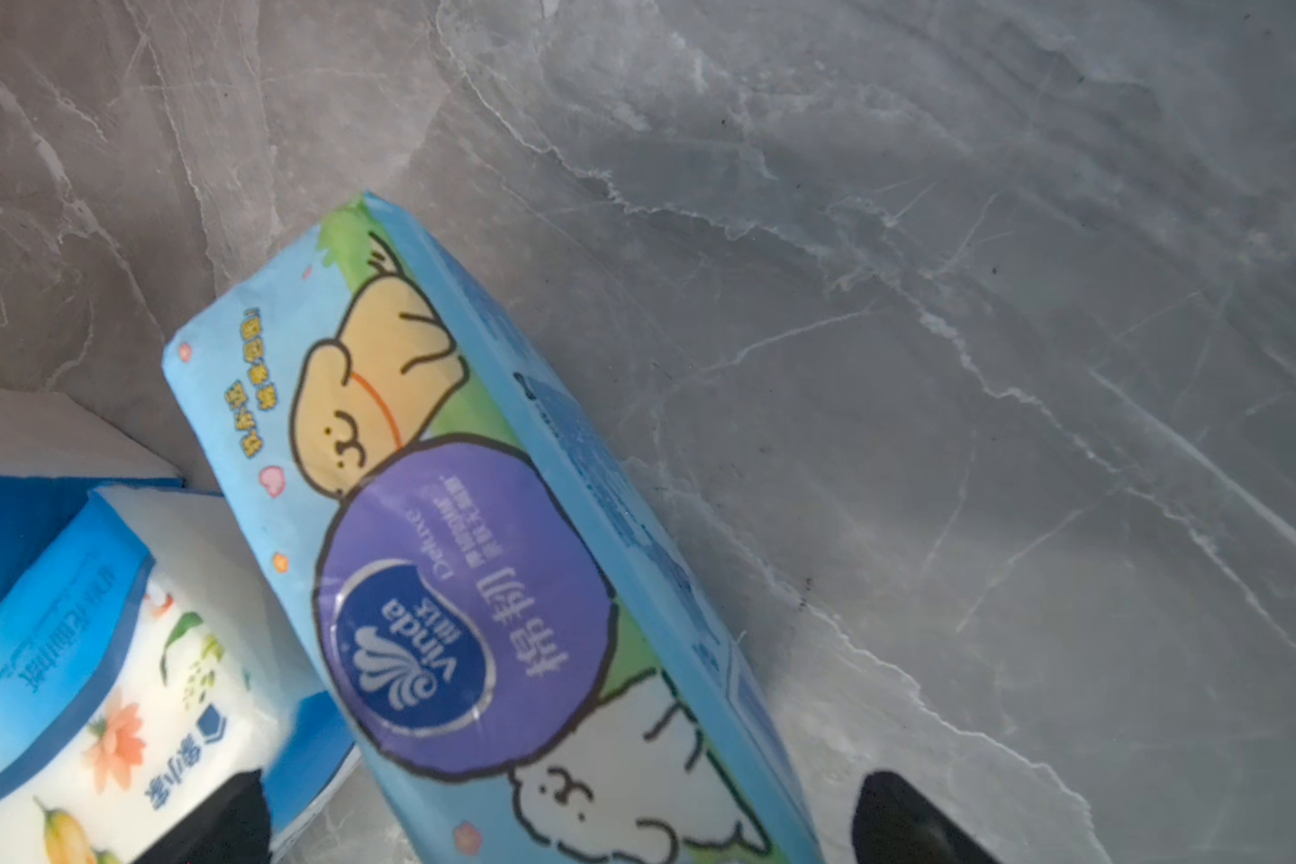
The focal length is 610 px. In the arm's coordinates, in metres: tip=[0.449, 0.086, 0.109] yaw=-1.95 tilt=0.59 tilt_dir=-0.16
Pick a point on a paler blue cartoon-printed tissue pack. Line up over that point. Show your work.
Paler blue cartoon-printed tissue pack: pixel (512, 633)
Spot straight below the gripper: (567, 807)
Error right in the image ~ -0.009 m
Error up in the image ~ 0.025 m
Image right, in the arm's axes = (cos(yaw), sin(yaw)) = (cos(-1.95), sin(-1.95)) = (-0.370, -0.929)
Image up, in the arm's axes = (-sin(yaw), cos(yaw)) = (0.929, -0.370)
Move = error right * image right + error up * image up = -0.009 * (-0.370, -0.929) + 0.025 * (0.929, -0.370) = (0.027, -0.001) m
New position = tip + move = (0.449, 0.086) + (0.027, -0.001) = (0.476, 0.085) m
Length of the move = sqrt(0.027**2 + (-0.001)**2) = 0.027 m
Lined up already (within 0.02 m)? 0.027 >= 0.02, so no
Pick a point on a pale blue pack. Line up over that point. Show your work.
Pale blue pack: pixel (128, 686)
Spot straight below the gripper: (567, 807)
Error right in the image ~ -0.087 m
Error up in the image ~ 0.012 m
Image right, in the arm's axes = (cos(yaw), sin(yaw)) = (cos(-1.95), sin(-1.95)) = (-0.370, -0.929)
Image up, in the arm's axes = (-sin(yaw), cos(yaw)) = (0.929, -0.370)
Move = error right * image right + error up * image up = -0.087 * (-0.370, -0.929) + 0.012 * (0.929, -0.370) = (0.043, 0.076) m
New position = tip + move = (0.449, 0.086) + (0.043, 0.076) = (0.492, 0.162) m
Length of the move = sqrt(0.043**2 + 0.076**2) = 0.087 m
Lined up already (within 0.02 m)? 0.087 >= 0.02, so no
